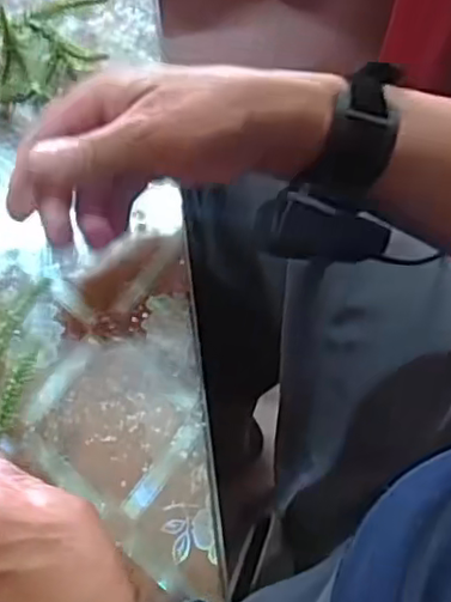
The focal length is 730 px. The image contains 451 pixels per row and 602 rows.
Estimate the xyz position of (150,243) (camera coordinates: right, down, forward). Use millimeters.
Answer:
(-49, -35, 472)

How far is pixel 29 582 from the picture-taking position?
0.268 m

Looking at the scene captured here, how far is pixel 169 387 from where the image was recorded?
0.431 metres

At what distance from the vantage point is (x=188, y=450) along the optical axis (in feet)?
1.361

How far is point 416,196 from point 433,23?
77.0 cm

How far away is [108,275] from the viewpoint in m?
0.464

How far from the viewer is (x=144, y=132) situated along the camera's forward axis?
361 mm

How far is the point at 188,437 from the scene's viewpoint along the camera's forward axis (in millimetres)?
418

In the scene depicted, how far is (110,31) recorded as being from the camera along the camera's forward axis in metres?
0.536

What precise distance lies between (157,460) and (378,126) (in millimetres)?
211

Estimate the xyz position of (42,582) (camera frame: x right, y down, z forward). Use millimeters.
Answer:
(-72, 111, 270)

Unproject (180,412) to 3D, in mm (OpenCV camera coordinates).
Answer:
(-27, 66, 424)

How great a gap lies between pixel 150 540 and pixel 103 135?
214mm

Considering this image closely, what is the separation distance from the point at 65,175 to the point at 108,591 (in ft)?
0.673

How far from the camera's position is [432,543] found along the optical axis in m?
0.375

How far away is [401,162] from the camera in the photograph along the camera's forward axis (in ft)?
1.333

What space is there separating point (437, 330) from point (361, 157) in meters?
0.193
